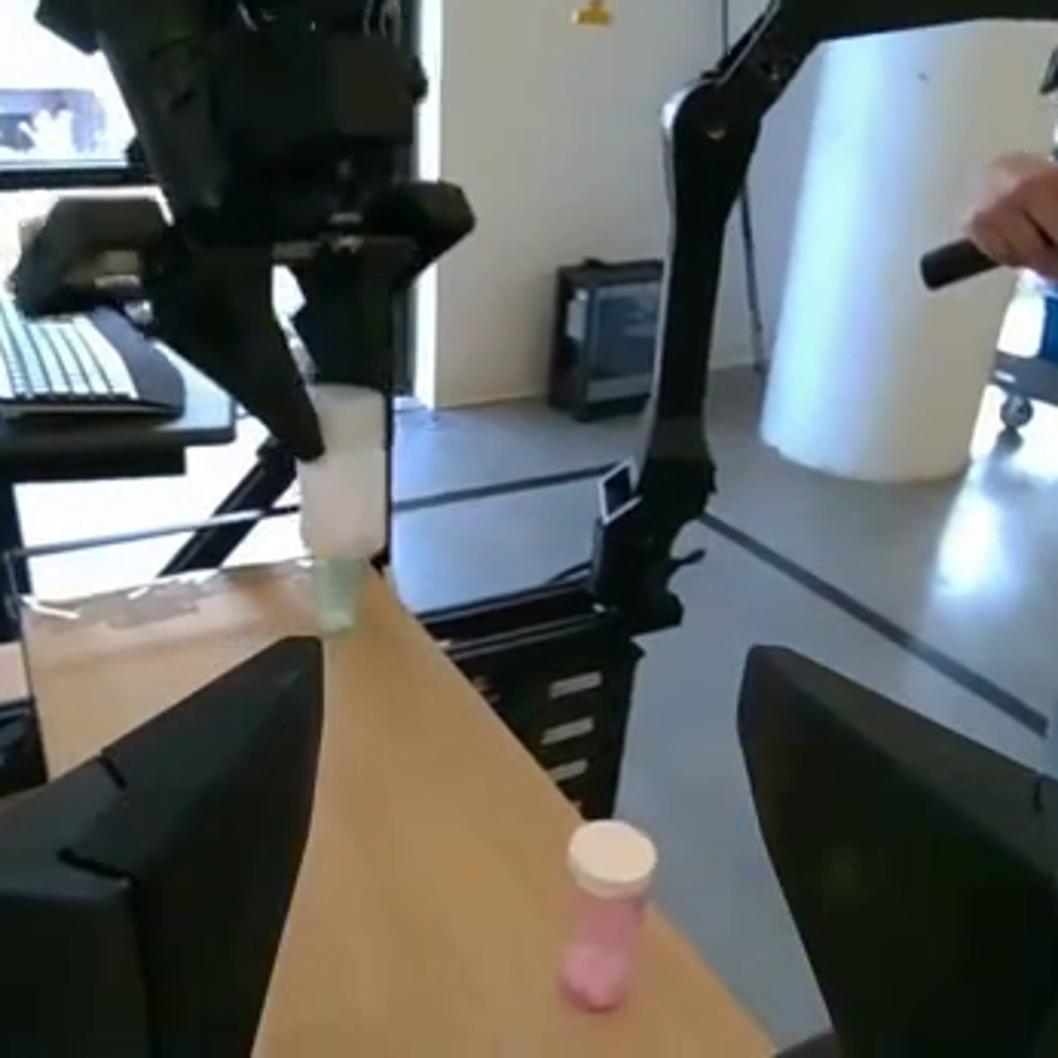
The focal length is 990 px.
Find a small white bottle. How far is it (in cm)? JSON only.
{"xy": [347, 478], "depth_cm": 39.8}
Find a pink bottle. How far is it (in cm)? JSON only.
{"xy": [610, 854], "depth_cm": 30.9}
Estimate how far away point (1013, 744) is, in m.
2.028
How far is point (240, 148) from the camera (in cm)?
35.2
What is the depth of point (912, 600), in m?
2.572
